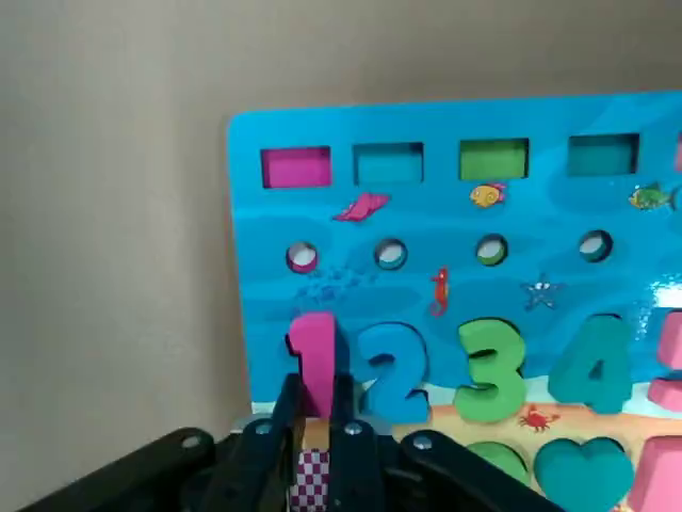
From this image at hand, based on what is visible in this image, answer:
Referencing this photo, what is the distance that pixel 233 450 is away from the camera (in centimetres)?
10.0

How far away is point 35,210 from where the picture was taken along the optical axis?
159 mm

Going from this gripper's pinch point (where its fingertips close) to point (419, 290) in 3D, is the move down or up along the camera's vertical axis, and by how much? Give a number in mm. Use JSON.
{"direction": "up", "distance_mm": 40}

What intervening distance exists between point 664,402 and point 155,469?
0.594ft

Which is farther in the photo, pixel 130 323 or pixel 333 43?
pixel 130 323

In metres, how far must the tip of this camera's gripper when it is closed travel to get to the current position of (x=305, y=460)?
0.036

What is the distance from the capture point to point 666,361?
15.7 centimetres

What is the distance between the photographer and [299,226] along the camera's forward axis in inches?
5.97

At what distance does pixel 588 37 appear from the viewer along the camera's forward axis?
0.143 metres

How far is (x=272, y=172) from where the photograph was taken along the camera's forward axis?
150mm

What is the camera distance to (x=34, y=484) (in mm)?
182

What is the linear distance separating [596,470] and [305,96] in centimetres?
18.2

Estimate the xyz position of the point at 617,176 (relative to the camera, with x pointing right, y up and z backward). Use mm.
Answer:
(98, 31, -147)

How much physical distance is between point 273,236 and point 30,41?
0.362 feet

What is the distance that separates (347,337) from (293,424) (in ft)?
0.151

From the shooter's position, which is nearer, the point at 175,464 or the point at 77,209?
the point at 175,464

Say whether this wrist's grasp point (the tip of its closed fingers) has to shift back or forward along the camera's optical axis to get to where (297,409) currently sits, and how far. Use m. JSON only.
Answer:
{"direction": "back", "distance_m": 0.026}

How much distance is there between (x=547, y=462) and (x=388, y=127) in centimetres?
14.4

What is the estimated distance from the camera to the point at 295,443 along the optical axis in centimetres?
12.5

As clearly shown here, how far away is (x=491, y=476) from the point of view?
0.089 meters

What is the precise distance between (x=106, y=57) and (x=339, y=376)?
14.1cm

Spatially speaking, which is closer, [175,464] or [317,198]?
[175,464]

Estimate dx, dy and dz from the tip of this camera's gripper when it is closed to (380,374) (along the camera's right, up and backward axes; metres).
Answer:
(0.023, 0.007, -0.005)

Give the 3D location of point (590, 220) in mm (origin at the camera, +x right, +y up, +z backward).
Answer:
(90, 15, -150)

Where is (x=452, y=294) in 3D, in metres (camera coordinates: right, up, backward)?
(0.041, -0.012, -0.155)
